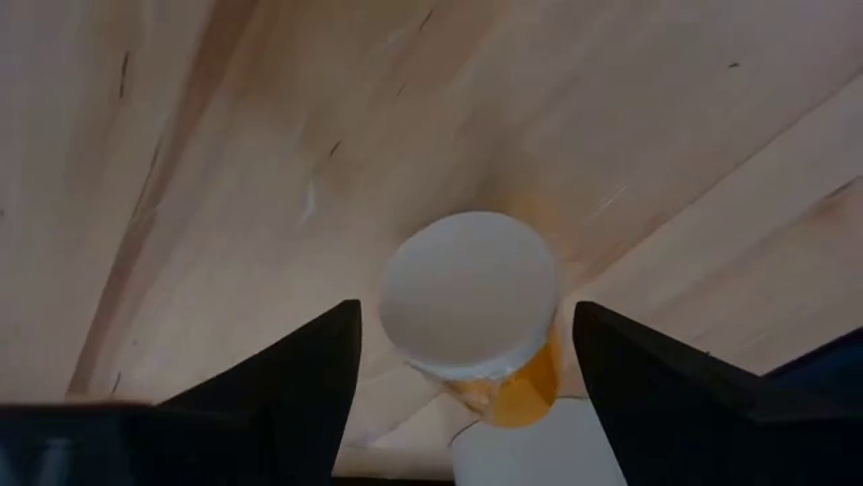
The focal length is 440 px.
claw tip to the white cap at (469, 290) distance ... 1.1 centimetres
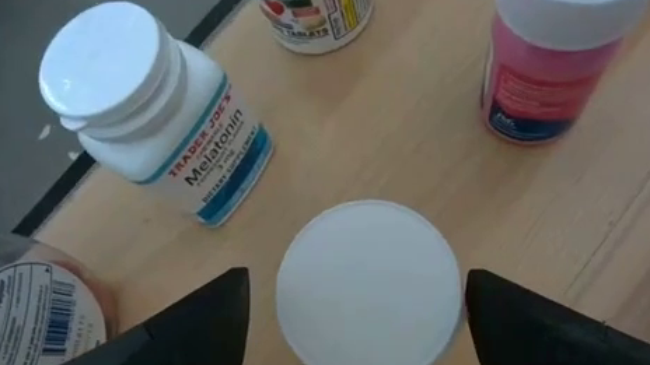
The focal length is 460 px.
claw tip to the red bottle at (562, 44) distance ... 8.4 centimetres
